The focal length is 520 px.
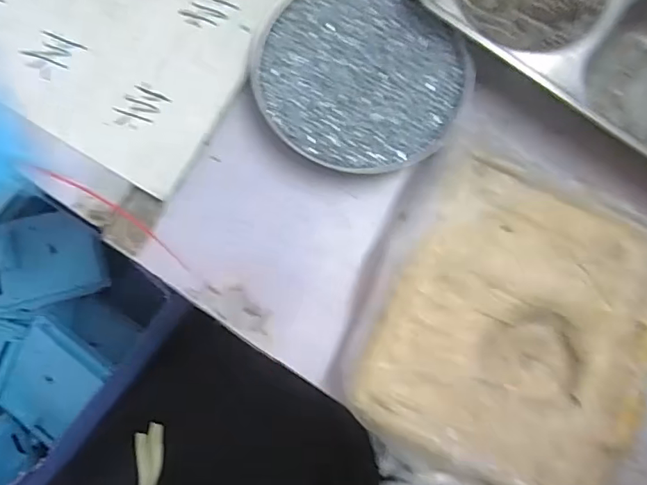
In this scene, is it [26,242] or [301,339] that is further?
[26,242]

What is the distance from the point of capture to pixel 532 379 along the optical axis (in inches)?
13.54

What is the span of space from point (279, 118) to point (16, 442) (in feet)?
2.11

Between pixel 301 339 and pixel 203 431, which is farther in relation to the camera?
pixel 203 431

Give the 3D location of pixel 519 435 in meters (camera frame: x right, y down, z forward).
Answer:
(0.112, 0.112, 0.328)

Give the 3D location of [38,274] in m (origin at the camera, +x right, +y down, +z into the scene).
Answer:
(-0.399, 0.045, 0.685)

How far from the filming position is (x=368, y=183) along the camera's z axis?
34.4 cm

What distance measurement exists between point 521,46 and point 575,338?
0.19 meters

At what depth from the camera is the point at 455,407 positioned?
32.6 cm

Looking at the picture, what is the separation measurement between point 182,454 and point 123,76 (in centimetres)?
30.4

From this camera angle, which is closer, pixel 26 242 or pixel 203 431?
pixel 203 431

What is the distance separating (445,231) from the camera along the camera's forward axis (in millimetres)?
333

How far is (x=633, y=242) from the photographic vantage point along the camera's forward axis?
34.4cm

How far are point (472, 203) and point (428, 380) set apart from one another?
111 millimetres

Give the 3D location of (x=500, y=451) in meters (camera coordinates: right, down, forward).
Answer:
(0.099, 0.120, 0.323)

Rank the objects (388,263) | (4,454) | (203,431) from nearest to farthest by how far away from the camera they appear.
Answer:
(388,263) → (203,431) → (4,454)

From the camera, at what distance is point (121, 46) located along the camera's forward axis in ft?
1.12

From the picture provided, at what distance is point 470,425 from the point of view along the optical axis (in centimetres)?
32.5

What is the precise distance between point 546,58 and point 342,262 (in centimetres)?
18.4

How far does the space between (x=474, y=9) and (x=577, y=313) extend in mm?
202

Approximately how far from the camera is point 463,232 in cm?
33.5

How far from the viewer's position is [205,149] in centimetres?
34.1

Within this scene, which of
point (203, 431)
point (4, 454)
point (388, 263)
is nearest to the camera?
point (388, 263)
